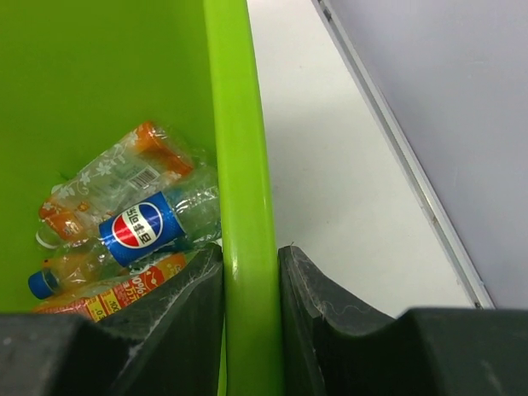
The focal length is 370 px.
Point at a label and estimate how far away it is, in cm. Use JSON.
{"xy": [145, 226], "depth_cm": 36.8}
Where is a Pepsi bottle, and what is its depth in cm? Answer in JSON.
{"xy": [175, 215], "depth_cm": 36.7}
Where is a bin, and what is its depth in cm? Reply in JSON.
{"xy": [34, 76], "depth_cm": 32.4}
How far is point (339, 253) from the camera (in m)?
0.502
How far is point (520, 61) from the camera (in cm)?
35.2
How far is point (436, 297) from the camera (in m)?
0.485
